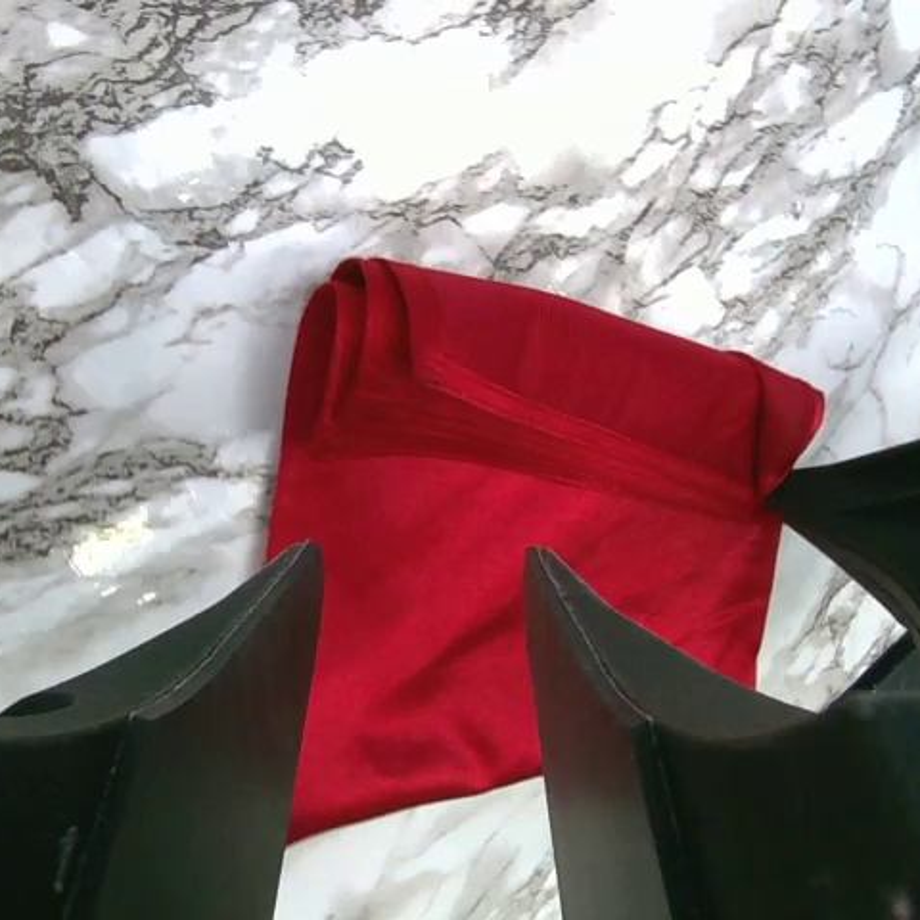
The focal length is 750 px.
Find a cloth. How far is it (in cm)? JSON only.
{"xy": [474, 422], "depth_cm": 23.2}
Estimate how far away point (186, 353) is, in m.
0.195
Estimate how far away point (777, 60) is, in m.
0.283
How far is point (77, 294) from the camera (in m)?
0.178
